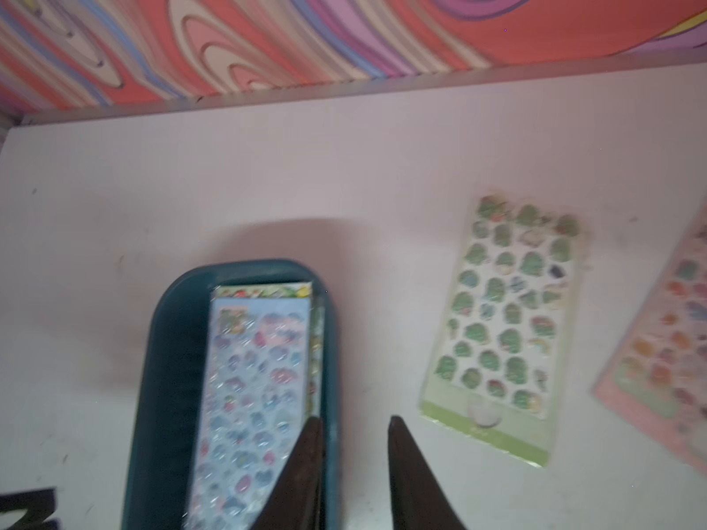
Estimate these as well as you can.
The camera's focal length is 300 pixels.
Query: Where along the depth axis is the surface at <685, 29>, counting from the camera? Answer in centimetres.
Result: 27.8
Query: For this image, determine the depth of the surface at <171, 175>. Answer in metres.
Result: 0.379
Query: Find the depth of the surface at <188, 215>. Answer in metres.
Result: 0.357
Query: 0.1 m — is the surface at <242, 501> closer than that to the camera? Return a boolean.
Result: False
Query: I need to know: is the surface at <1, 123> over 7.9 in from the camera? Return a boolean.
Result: True
